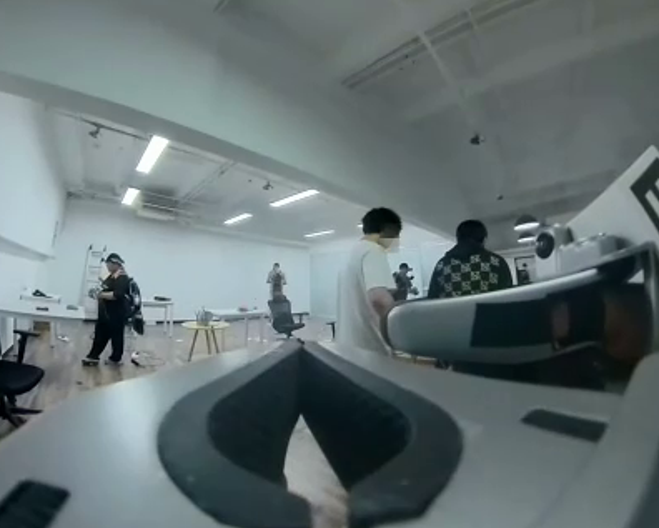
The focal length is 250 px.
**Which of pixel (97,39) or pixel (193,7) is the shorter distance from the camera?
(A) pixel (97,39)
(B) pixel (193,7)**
A

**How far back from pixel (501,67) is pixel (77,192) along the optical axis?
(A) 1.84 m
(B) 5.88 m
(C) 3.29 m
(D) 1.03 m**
A

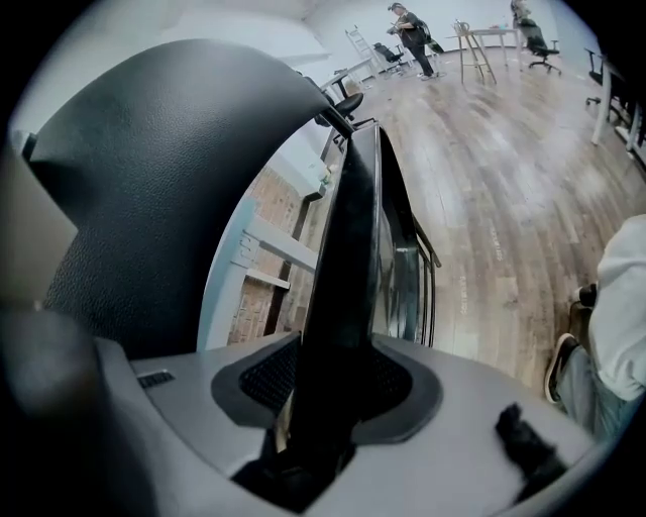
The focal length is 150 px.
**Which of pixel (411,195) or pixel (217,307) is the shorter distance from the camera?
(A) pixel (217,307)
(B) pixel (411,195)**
A

